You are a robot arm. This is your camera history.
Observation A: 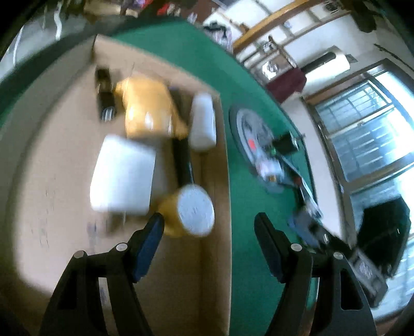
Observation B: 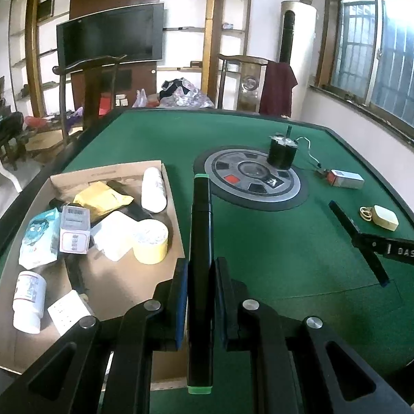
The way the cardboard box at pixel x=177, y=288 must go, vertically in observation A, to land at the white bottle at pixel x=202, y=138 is up.
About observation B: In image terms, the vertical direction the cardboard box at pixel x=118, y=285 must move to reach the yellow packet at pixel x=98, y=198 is up.
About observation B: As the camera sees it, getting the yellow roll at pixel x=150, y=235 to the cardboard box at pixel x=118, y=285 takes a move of 3.3 centimetres to the left, 5.1 centimetres down and 1.5 centimetres back.
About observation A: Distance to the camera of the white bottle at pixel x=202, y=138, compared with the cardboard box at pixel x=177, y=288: farther.
